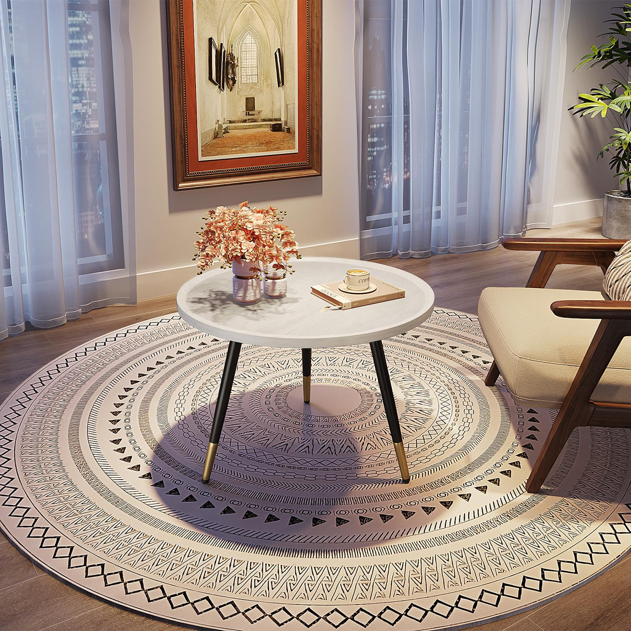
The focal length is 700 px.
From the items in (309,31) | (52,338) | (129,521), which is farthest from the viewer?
(309,31)

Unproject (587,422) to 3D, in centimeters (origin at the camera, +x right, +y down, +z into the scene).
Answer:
(85, 34, 220)

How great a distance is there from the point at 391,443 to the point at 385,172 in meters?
2.71

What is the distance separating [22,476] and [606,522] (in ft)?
6.24

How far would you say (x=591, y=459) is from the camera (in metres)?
2.48

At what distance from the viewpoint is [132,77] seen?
372 cm

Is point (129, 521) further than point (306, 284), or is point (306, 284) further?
point (306, 284)

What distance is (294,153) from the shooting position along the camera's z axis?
4473 mm

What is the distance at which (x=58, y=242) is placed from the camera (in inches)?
145

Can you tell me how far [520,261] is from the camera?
198 inches

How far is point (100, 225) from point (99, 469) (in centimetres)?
186

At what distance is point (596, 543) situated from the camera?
2.07 meters

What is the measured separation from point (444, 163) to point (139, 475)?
11.6ft

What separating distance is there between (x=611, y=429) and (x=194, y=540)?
163cm

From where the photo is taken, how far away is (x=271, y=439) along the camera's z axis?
2.63 metres

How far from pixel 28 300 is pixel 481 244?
325 centimetres

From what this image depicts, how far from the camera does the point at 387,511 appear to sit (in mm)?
2207

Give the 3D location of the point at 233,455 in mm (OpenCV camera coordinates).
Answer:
(-295, 502, 2520)

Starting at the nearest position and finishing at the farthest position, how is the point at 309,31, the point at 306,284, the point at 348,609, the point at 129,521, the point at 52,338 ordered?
the point at 348,609
the point at 129,521
the point at 306,284
the point at 52,338
the point at 309,31

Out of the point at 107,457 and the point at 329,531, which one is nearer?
the point at 329,531

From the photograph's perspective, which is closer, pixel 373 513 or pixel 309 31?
pixel 373 513

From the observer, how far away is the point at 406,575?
1925mm

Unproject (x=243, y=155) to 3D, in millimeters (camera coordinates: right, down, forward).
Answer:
(-439, -977, 4285)
